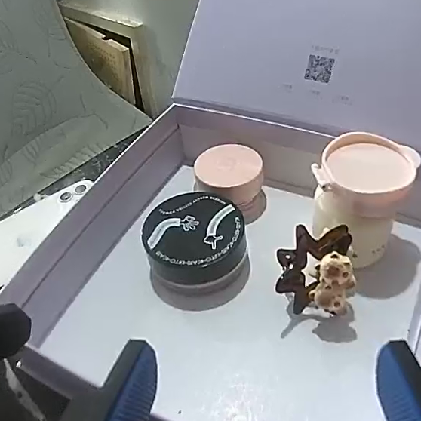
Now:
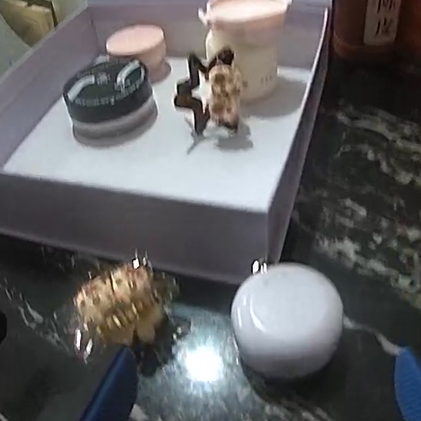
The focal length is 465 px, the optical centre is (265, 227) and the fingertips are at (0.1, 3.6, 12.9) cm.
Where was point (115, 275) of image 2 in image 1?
out of view
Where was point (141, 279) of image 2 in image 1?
out of view
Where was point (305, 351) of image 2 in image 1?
out of view
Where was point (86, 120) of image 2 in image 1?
[168, 275]
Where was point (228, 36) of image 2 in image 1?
[344, 204]
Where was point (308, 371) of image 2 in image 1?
out of view
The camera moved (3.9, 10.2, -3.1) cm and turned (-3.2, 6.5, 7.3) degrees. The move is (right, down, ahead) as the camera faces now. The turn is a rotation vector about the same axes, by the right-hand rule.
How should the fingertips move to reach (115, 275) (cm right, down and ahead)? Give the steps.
Same point in image 1: out of view, so can't triangulate
Depth by eye ≈ 20.3 cm
Right of the camera ≈ -6.9 cm
Down from the camera ≈ 2.2 cm
From the fingertips = (right, down, depth) - fingertips = (-6.9, 2.2, 20.3) - (0.1, 3.6, 12.9) = (-7.0, -1.4, 7.4) cm
Between the fingers? no
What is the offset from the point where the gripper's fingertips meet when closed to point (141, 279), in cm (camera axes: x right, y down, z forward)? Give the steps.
Same point in image 1: out of view, so can't triangulate
Depth by eye ≈ 20.0 cm
Right of the camera ≈ -5.5 cm
Down from the camera ≈ 2.3 cm
From the fingertips = (right, down, depth) - fingertips = (-5.5, 2.3, 20.0) - (0.1, 3.6, 12.9) = (-5.6, -1.3, 7.1) cm
Between the fingers? no
